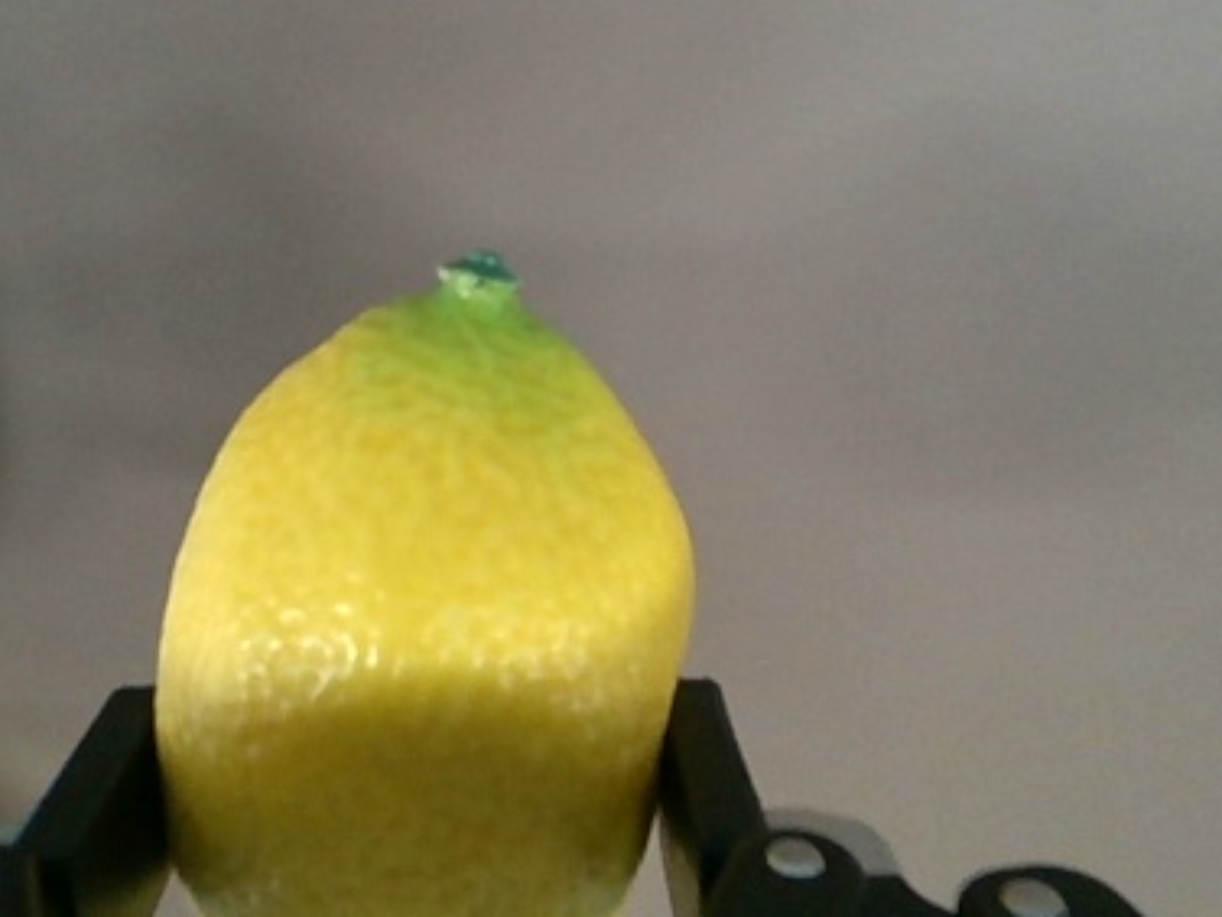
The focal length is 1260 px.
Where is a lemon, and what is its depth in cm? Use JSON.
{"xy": [430, 606], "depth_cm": 11.8}
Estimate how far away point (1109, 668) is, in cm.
29.4
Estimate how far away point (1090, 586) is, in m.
0.28
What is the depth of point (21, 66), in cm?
27.3
